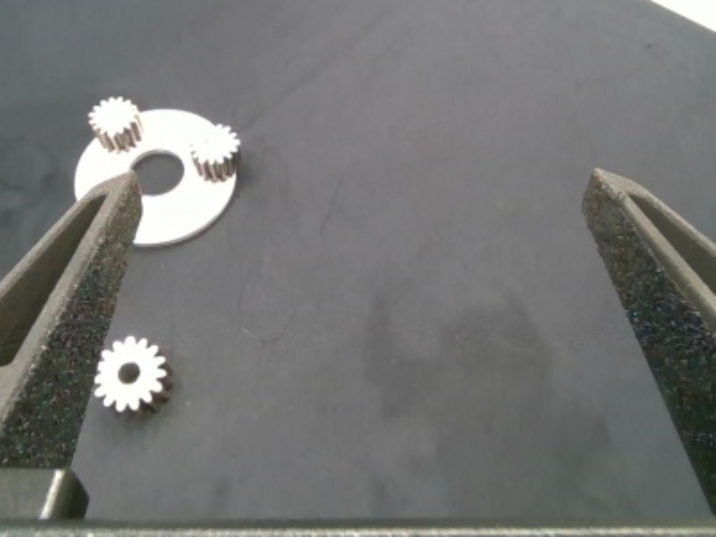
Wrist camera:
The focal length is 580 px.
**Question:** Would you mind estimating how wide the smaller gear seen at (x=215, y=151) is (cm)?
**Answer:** Roughly 4.2 cm.

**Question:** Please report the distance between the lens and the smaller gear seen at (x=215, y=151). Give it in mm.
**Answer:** The depth is 486 mm.

